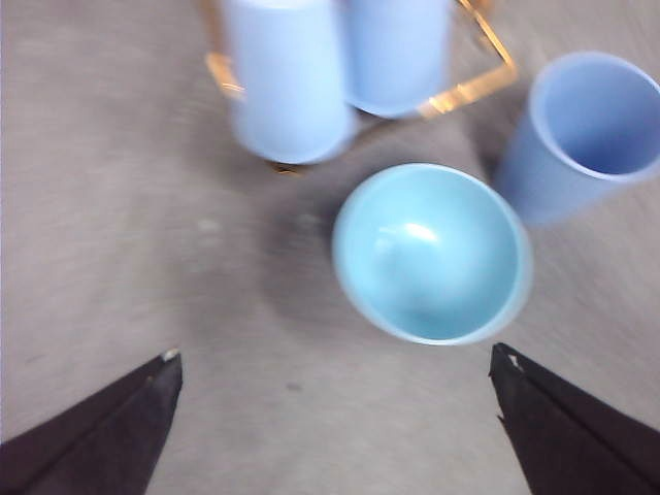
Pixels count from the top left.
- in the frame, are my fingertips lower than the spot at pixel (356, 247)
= yes
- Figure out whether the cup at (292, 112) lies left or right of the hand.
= left
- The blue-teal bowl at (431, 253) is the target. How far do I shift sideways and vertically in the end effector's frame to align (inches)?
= right: 2.7, then down: 2.1
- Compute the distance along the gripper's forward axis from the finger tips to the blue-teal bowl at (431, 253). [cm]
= 21.8
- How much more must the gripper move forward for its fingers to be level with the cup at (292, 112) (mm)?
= 199
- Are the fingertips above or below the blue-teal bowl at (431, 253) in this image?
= below
